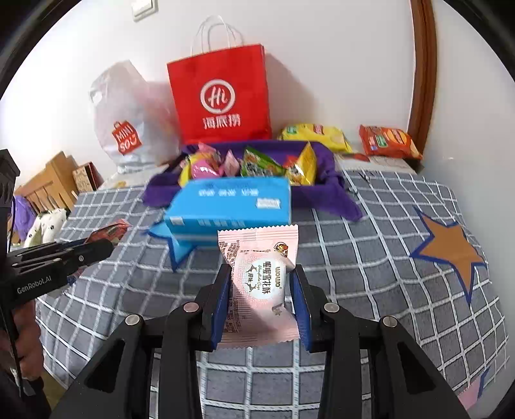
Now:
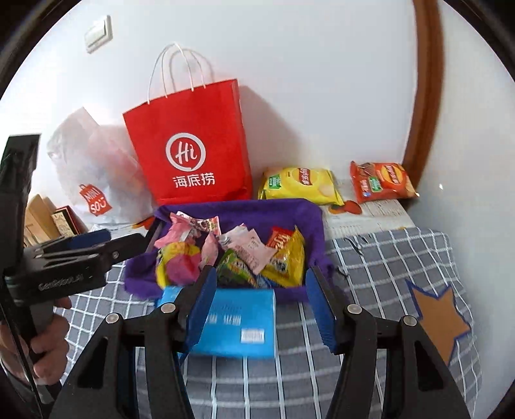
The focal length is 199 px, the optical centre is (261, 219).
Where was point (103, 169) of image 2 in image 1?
[142, 108]
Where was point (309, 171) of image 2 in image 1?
[322, 127]
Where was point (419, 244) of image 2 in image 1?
[424, 187]
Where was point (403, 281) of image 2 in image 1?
[411, 206]
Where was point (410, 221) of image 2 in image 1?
[414, 173]
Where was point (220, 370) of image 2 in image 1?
hidden
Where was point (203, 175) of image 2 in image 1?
[230, 116]
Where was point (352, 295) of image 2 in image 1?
[363, 207]
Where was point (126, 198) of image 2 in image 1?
[156, 137]
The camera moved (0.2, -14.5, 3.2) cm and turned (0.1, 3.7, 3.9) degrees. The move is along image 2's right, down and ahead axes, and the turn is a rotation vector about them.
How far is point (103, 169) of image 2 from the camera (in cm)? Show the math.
In image 1: (142, 108)
Lens distortion: too large to triangulate
Depth ≈ 31.6 cm
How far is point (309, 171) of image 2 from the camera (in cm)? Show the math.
In image 1: (322, 127)
Lens distortion: too large to triangulate
Depth ≈ 45.8 cm
